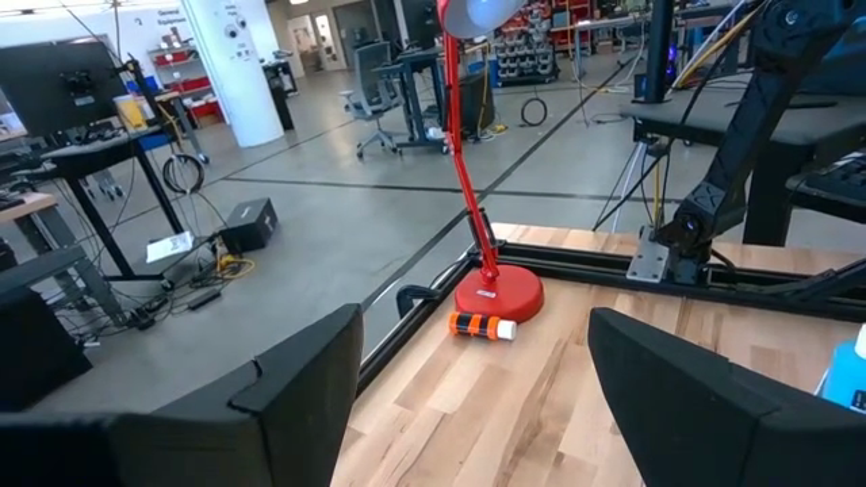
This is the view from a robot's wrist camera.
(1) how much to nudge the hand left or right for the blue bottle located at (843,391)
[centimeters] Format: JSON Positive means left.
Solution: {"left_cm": -31.8}
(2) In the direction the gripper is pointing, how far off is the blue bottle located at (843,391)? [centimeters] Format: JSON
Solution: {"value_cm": 19.5}
